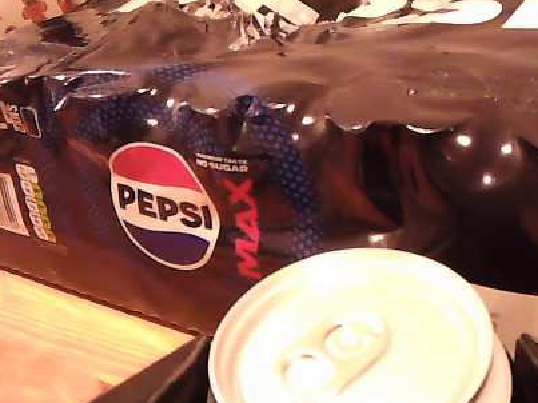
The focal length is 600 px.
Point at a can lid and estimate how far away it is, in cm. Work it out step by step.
Pixel: (354, 351)
Edge pixels: (211, 351), (492, 357)
Size in the image = √((492 − 211)² + (357 − 351)²) = 281 px
True size ≈ 5.3 cm
Depth = focal length × true size ÷ size in the image = 600 × 5.3 ÷ 281 = 11.3 cm
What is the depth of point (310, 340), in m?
0.115
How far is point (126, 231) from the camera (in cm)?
26.8
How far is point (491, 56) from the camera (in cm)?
21.9
